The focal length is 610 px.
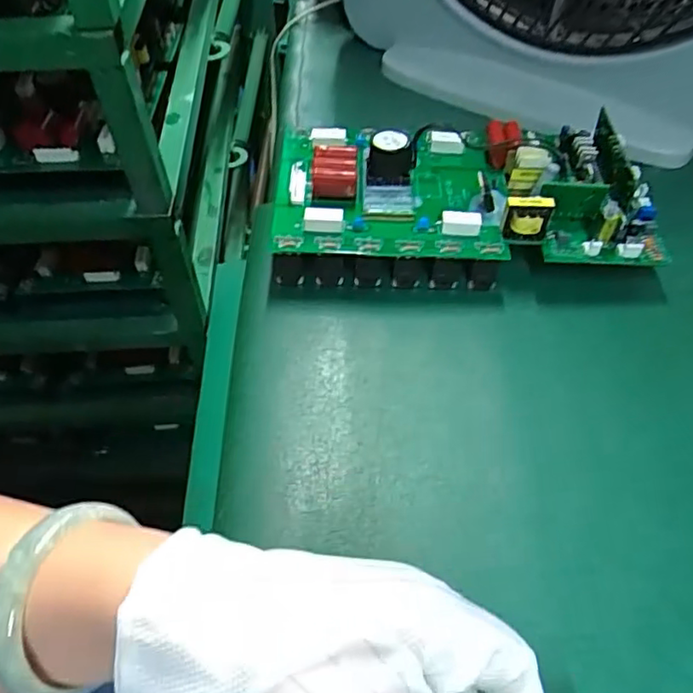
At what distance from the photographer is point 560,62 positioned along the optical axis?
0.471 m

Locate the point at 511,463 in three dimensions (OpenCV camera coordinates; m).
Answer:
(0.081, 0.057, 0.302)

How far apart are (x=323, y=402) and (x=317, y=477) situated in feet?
0.137

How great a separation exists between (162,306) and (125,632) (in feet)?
1.250

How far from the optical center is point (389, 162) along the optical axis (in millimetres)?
362

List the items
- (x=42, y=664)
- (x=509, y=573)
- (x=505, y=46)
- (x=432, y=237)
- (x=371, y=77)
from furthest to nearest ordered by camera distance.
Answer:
(x=371, y=77)
(x=505, y=46)
(x=432, y=237)
(x=509, y=573)
(x=42, y=664)

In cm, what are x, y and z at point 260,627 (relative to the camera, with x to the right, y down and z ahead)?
(-2.6, 8.5, 18.6)

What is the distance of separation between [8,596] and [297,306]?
0.674 ft

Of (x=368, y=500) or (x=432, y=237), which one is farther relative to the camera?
(x=432, y=237)

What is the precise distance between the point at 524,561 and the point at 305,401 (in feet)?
0.422

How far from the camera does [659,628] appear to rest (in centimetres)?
25.7

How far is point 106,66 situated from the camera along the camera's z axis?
1.089ft

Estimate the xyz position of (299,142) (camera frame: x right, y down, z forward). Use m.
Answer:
(-0.031, -0.135, 0.408)

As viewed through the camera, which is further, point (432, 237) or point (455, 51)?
point (455, 51)

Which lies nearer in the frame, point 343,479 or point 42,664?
point 42,664

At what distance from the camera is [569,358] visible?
344 mm

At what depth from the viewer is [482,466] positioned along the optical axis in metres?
0.301

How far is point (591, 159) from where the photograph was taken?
0.392 metres

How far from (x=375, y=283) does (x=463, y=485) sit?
135 millimetres

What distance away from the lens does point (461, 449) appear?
30.7 cm

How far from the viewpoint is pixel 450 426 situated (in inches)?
12.38

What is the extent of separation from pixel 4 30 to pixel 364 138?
8.21 inches

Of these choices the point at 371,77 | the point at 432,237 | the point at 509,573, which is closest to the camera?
the point at 509,573
